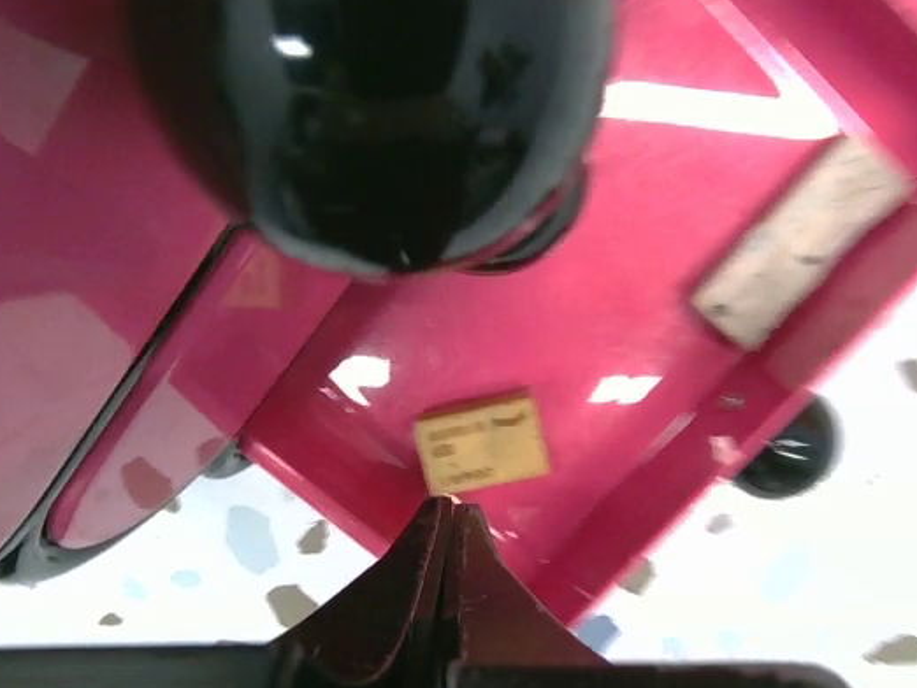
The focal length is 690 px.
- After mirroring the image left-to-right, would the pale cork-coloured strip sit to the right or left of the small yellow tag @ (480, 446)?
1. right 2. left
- 2
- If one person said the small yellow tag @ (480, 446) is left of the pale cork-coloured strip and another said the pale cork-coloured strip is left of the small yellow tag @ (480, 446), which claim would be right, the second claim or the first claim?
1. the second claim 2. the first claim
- 2
